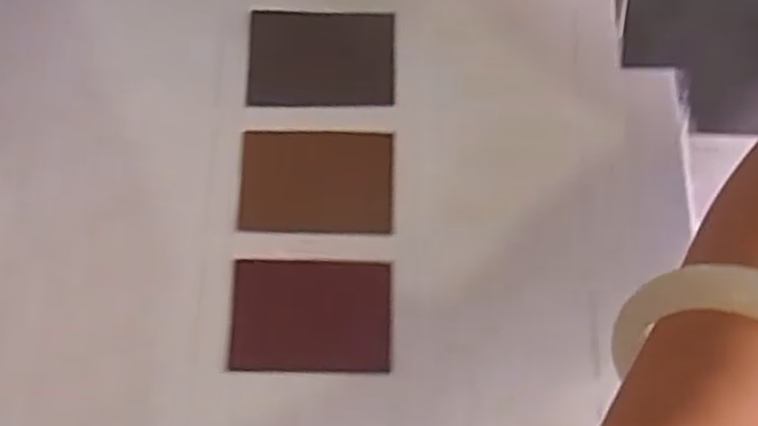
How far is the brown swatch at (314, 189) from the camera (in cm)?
35.1
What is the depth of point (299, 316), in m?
0.33
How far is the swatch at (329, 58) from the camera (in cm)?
37.2
